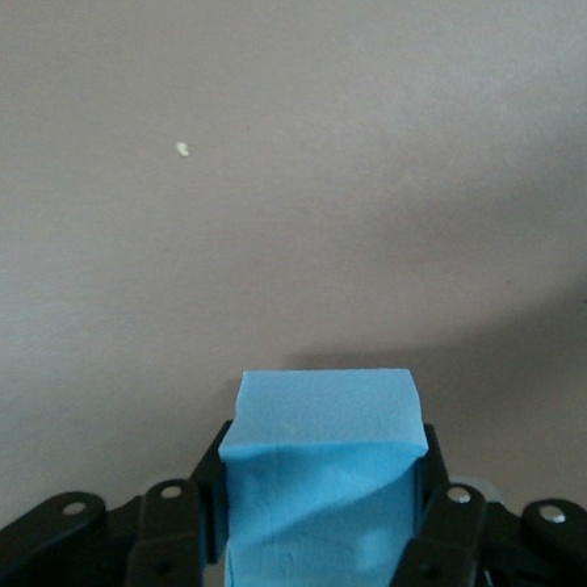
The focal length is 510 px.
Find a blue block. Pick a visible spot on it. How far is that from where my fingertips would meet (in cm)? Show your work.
Where the fingertips would meet: pixel (328, 469), depth ≈ 16.4 cm
Blue block: pixel (322, 445), depth ≈ 13.3 cm
Forward = object depth - fingertip depth = 13.3 - 16.4 = -3.1 cm
Right of the fingertips ≈ 0.1 cm
Down from the fingertips ≈ -1.8 cm
Straight-line distance = sqrt(forward^2 + right^2 + down^2) = sqrt((-3.1)^2 + 0.1^2 + (-1.8)^2) = 3.6 cm
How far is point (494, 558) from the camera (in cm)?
10.5
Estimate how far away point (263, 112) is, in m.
0.202
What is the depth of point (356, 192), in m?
0.208
